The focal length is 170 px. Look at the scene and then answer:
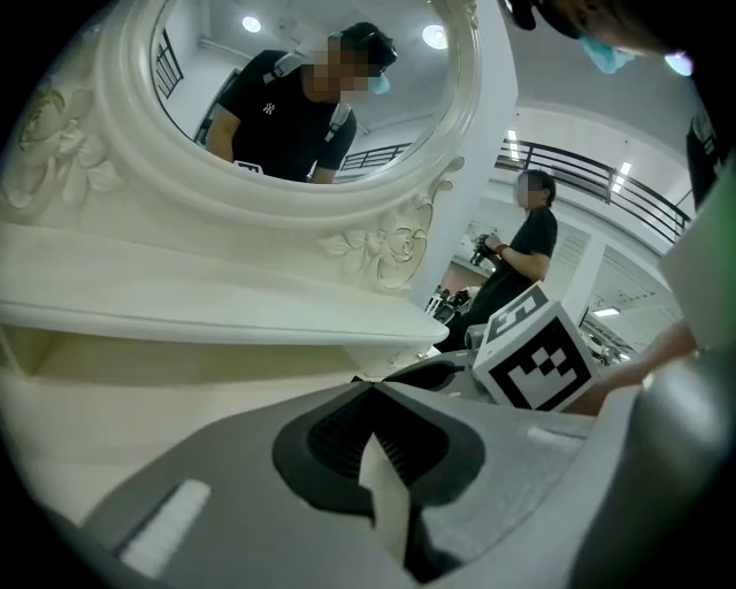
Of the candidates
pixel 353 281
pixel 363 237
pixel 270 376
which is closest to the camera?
pixel 270 376

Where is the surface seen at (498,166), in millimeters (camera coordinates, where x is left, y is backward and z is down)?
(-1963, -1908, -1984)

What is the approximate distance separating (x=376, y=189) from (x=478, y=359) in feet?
0.712

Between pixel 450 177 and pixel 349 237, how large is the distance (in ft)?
0.779

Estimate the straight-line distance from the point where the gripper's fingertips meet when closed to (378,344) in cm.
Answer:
6.2

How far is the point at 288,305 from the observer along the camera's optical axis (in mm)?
139

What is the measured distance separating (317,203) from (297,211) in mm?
24

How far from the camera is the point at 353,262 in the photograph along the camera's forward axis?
25.8cm

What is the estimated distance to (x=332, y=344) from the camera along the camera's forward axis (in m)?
0.139

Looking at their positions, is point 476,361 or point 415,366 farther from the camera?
point 415,366

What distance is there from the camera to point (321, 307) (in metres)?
0.166

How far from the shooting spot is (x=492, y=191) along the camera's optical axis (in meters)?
1.869

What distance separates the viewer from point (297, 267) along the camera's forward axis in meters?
0.209

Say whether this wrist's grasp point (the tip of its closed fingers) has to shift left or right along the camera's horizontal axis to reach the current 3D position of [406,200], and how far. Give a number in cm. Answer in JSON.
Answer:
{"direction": "right", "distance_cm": 4.9}

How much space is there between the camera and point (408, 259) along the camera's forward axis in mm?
312

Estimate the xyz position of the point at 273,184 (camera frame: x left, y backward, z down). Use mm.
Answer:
(91, -135, -105)

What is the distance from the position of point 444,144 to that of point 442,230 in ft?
0.595

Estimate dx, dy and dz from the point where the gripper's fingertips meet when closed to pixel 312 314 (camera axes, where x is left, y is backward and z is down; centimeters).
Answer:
(5.7, -3.4, -3.8)

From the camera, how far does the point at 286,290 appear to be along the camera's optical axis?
0.542 feet

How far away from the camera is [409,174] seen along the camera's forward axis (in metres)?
0.229

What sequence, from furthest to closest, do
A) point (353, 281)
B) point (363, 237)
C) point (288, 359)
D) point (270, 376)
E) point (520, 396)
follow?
1. point (353, 281)
2. point (363, 237)
3. point (288, 359)
4. point (270, 376)
5. point (520, 396)

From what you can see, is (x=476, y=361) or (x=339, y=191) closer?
(x=476, y=361)

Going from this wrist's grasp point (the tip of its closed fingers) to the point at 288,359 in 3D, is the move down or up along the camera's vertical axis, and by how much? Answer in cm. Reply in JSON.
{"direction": "down", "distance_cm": 2.5}

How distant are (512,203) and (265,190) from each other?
8.957 feet

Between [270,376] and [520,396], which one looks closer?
[520,396]

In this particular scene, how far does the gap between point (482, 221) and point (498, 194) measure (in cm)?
127.4

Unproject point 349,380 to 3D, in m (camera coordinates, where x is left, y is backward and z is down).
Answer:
(0.027, -0.214, 0.110)
